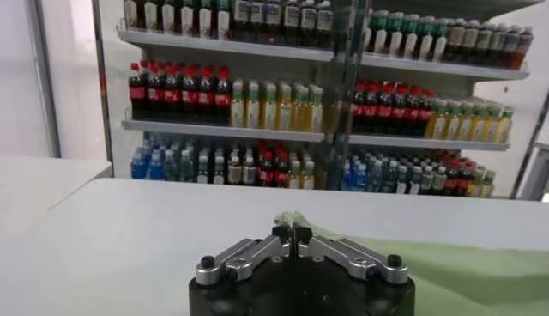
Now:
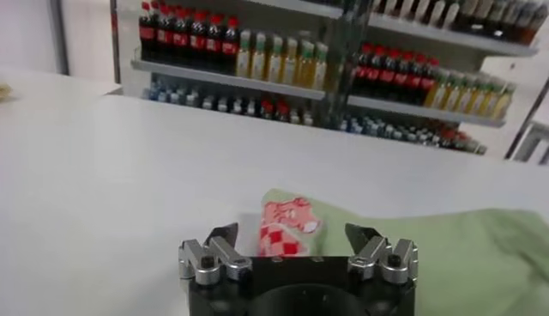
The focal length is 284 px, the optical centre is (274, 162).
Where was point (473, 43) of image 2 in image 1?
[464, 71]
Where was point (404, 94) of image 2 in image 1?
[404, 128]
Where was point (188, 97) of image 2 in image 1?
[183, 152]
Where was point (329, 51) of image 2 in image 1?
[324, 92]
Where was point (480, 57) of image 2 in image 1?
[471, 83]
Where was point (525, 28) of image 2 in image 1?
[513, 53]
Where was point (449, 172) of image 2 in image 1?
[497, 233]
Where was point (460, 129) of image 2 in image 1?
[464, 155]
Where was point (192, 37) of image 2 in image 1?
[184, 92]
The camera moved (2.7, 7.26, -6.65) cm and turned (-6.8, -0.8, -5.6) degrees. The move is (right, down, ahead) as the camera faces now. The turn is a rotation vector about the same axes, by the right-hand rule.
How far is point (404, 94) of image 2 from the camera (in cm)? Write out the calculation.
Same point in image 1: (404, 128)
Lens distortion: small
With the camera's turn undone = (404, 128) rotated by (6.8, 0.8, 5.6) degrees = (416, 106)
Disparity in x = 416 - 404 = 12 px
Pixels from centre = 416 - 274 = 142 px
Depth = (focal length * move right - pixels from centre * move ahead) / disparity = (284 * 2.7 - 142 * (-6.65)) / 12 = (766.8 - (-944.3)) / 12 = 1711.1 / 12 = 142.6 cm
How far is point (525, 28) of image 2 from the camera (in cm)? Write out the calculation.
Same point in image 1: (513, 53)
Lens distortion: small
With the camera's turn undone = (513, 53) rotated by (6.8, 0.8, 5.6) degrees = (544, 37)
Disparity in x = 544 - 525 = 19 px
Pixels from centre = 544 - 274 = 270 px
Depth = (focal length * move right - pixels from centre * move ahead) / disparity = (284 * 2.7 - 270 * (-6.65)) / 19 = (766.8 - (-1795.5)) / 19 = 2562.3 / 19 = 134.9 cm
